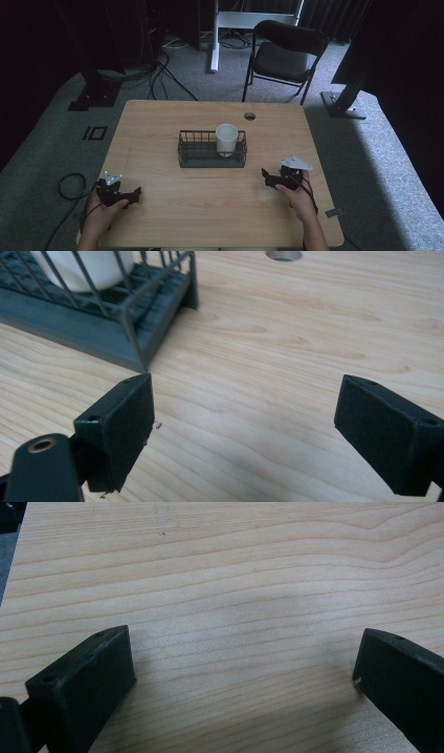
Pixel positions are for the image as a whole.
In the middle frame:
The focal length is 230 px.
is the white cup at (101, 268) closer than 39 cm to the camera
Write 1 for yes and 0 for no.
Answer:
1
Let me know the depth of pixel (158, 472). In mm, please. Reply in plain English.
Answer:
In camera coordinates, pixel (158, 472) has a depth of 134 mm.
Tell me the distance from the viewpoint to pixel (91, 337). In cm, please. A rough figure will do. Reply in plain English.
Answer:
The camera is separated from pixel (91, 337) by 19 cm.
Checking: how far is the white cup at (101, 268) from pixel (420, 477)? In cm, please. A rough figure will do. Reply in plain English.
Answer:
Straight-line distance, the white cup at (101, 268) to pixel (420, 477): 20 cm.
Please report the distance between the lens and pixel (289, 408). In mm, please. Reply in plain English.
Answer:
Pixel (289, 408) has a depth from the camera of 159 mm.
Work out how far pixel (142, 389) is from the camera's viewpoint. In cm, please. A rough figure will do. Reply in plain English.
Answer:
In this image, the depth of pixel (142, 389) is roughly 8 cm.
